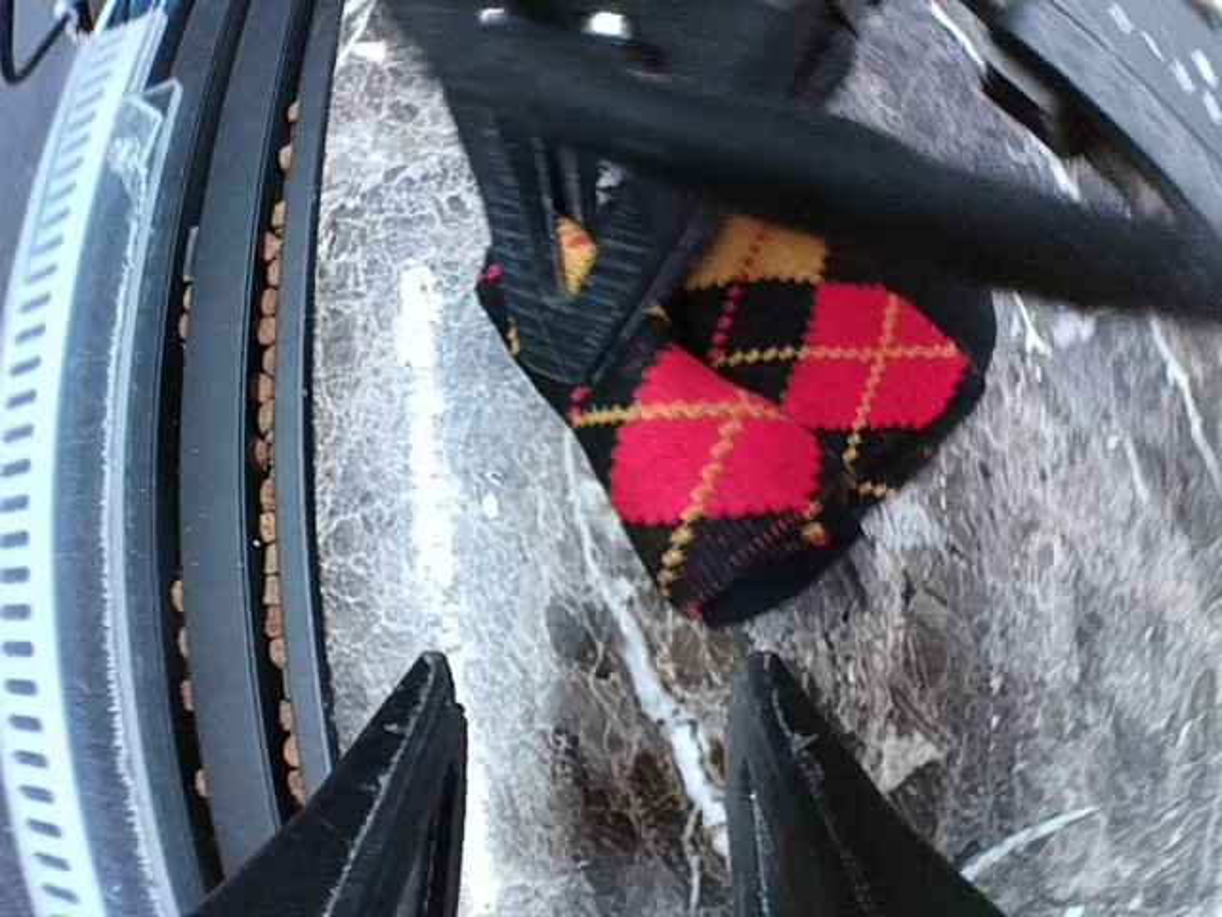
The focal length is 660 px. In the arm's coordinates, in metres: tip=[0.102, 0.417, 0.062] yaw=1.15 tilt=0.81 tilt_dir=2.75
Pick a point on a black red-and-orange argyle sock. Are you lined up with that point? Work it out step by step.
Black red-and-orange argyle sock: at (795, 383)
Spot straight below the gripper: (607, 656)
Gap right in the picture ~ 0.038 m
Gap up in the picture ~ 0.054 m
Picture right, in the arm's axes = (cos(yaw), sin(yaw)) = (cos(1.15), sin(1.15)) = (0.408, 0.913)
Picture up, in the arm's axes = (-sin(yaw), cos(yaw)) = (-0.913, 0.408)
Move = gap right * picture right + gap up * picture up = 0.038 * (0.408, 0.913) + 0.054 * (-0.913, 0.408) = (-0.034, 0.057) m
New position = tip + move = (0.102, 0.417) + (-0.034, 0.057) = (0.068, 0.474) m
Length of the move = sqrt((-0.034)**2 + 0.057**2) = 0.066 m
Lined up (within 0.02 m)? 0.066 >= 0.02, so no
